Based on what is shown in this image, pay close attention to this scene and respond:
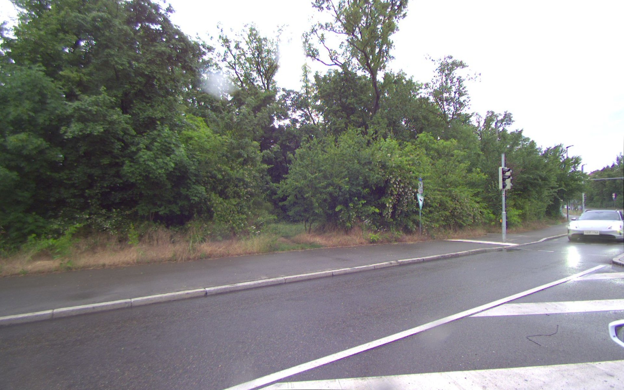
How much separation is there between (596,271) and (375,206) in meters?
8.20

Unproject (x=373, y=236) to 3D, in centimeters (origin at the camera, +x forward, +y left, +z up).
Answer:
(1329, -245, -156)

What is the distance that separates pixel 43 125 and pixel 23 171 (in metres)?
1.66

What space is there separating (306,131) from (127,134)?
16.7 meters

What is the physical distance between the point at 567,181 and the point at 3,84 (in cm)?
4251

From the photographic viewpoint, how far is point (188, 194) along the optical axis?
10.8 metres

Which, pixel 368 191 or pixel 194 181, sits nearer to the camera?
pixel 194 181

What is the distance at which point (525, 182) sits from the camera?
73.5 ft

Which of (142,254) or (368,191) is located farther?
(368,191)

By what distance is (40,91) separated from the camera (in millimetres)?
8676

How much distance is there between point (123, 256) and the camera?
29.1 feet

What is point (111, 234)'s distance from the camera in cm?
1027

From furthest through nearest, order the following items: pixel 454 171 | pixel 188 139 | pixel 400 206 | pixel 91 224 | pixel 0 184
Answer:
pixel 454 171, pixel 400 206, pixel 188 139, pixel 91 224, pixel 0 184

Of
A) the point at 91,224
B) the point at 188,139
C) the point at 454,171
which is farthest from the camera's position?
the point at 454,171

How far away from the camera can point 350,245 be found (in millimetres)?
11756

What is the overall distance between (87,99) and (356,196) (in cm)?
987

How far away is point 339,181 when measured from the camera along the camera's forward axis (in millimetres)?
12764

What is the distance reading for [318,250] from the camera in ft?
40.1

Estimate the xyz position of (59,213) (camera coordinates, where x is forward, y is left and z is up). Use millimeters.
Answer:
(10243, 8158, -495)

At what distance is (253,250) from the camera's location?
1067cm

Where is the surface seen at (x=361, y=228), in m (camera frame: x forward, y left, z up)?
(13.67, -2.02, -1.29)

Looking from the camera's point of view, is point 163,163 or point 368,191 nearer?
point 163,163

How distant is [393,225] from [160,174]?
9800mm
